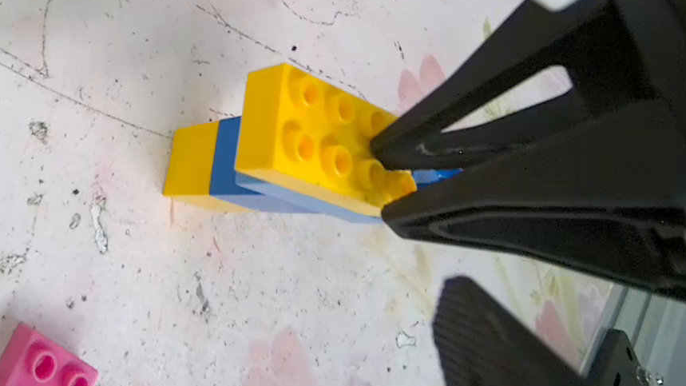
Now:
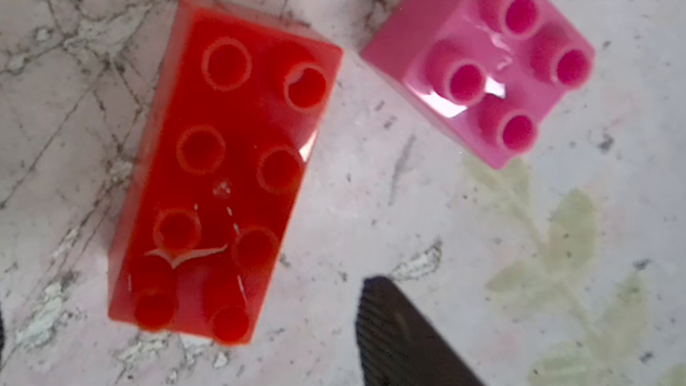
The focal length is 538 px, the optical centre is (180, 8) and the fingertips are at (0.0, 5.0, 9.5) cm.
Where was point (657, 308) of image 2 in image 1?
out of view
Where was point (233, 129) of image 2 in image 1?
out of view
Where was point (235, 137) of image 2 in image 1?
out of view
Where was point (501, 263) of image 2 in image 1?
out of view
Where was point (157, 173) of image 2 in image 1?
out of view
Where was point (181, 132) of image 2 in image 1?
out of view
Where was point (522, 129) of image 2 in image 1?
out of view
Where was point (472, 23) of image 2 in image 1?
[24, 376]
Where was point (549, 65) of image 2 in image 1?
out of view
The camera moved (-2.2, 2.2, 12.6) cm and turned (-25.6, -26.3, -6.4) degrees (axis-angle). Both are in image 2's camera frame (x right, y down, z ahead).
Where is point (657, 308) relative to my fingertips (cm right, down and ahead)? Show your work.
Same point in image 1: out of view, so can't triangulate
Depth by eye ≈ 15.1 cm
Right of the camera ≈ 13.5 cm
Down from the camera ≈ 7.9 cm
Offset = (right, down, depth) - fingertips = (13.5, 7.9, 15.1) - (0.0, 5.0, 9.5) = (13.5, 2.9, 5.6) cm
Between the fingers? no
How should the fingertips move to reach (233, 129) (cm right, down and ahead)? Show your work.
Same point in image 1: out of view, so can't triangulate
Depth by eye ≈ 10.6 cm
Right of the camera ≈ 1.1 cm
Down from the camera ≈ 2.2 cm
Offset = (right, down, depth) - fingertips = (1.1, 2.2, 10.6) - (0.0, 5.0, 9.5) = (1.1, -2.8, 1.1) cm
Between the fingers? no
